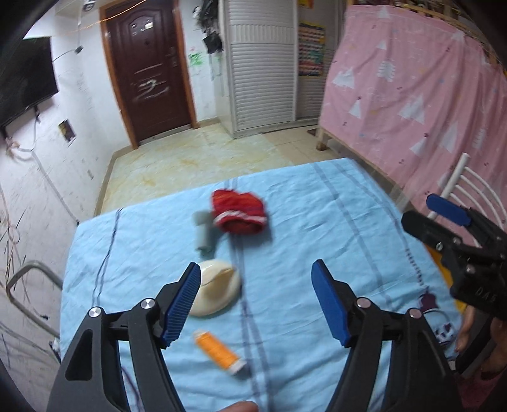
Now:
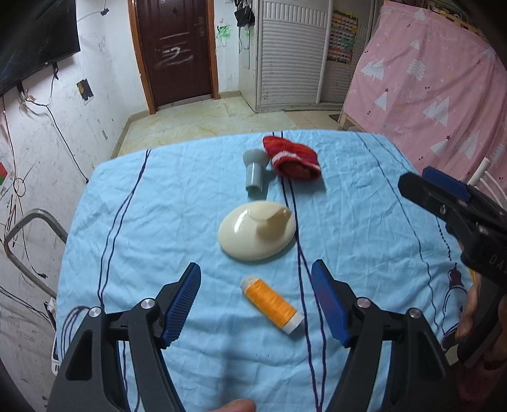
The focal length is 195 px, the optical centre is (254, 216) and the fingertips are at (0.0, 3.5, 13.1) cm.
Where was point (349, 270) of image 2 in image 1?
[293, 318]
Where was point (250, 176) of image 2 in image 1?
[198, 238]
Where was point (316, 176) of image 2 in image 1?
[260, 228]
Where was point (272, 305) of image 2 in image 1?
[218, 353]
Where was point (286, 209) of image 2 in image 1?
[230, 267]
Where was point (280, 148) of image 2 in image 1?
[224, 207]
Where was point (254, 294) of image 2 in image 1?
[203, 344]
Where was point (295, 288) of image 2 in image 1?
[239, 338]
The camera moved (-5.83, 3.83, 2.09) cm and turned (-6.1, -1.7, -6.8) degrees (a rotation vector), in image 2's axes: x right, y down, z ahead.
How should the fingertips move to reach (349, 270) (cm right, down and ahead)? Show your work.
Same point in image 1: (293, 318)
Lens distortion: too large to triangulate
Depth by eye: about 16.9 cm
Right of the camera: about 9.2 cm
Down from the camera: about 5.3 cm
Offset = (right, down, depth) - fingertips = (9.2, 5.3, 16.9) - (0.0, 3.5, 13.1) = (9.2, 1.8, 3.8) cm
Would the fingertips close on that exact spot? no
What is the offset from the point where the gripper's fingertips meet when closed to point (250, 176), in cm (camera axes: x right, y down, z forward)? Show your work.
Same point in image 1: (198, 238)
Lens distortion: small
With the camera's turn undone = (198, 238) rotated by (6.1, 1.7, 6.8) degrees = (203, 211)
Shift in x = 203 - 250 = -47 px
Pixels from centre = 203 - 254 = -51 px
Depth = (focal length * move right - pixels from centre * move ahead) / shift = (195 * (-5.83) - (-51) * 2.09) / (-47) = (-1136.85 - (-106.59)) / (-47) = -1030.26 / (-47) = 21.9 cm
Right of the camera = (x - centre x) * depth / focal length = (250 - 254) * 21.9 / 195 = -0.4 cm
Down from the camera = (y - centre y) * depth / focal length = (176 - 216) * 21.9 / 195 = -4.5 cm
Offset = (right, down, depth) - fingertips = (-0.4, -4.5, 21.9) - (0.0, 3.5, 13.1) = (-0.4, -8.0, 8.8) cm
Would the fingertips close on that exact spot? no
